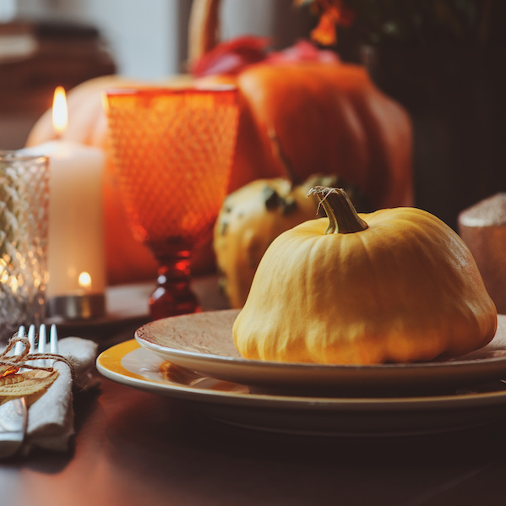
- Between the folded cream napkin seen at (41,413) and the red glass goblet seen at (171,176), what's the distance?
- 12.1 inches
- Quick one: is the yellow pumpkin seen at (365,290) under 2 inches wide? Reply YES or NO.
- NO
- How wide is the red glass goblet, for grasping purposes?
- 3.3 inches
